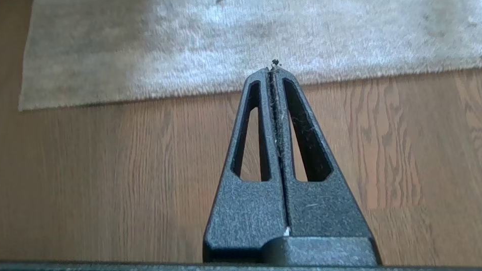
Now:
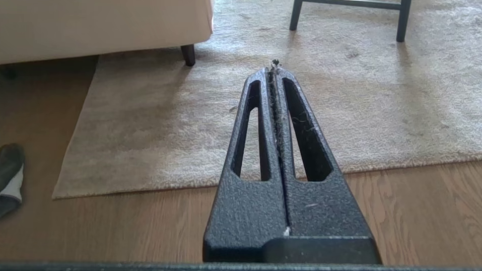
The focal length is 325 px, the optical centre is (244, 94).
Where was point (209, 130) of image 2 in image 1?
[193, 26]
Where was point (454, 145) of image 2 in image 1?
[478, 48]
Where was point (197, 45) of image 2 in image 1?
out of view
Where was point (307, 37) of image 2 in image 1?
out of view
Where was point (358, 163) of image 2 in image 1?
[365, 70]
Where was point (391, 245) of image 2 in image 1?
[391, 159]
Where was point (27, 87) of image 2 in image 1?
out of view
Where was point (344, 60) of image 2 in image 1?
out of view
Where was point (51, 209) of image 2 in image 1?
[20, 122]
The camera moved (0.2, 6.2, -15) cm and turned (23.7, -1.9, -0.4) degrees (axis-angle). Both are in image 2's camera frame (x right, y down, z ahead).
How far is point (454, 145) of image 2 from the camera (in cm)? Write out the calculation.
Match in image 1: (478, 48)
Lens distortion: small
Corrected for the turn = (478, 48) rotated by (-23.7, 1.9, 0.4) degrees = (502, 187)
Shift in x = 502 - 454 = 48 px
Pixels from centre = 502 - 244 = 258 px
Depth = (focal length * move right - pixels from centre * move ahead) / shift = (325 * 0.2 - 258 * (-15)) / 48 = (65 - (-3870)) / 48 = 3935 / 48 = 82.0 cm
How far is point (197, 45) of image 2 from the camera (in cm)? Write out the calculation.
Match in image 1: out of view, so can't triangulate
Depth by eye ~ 115.1 cm
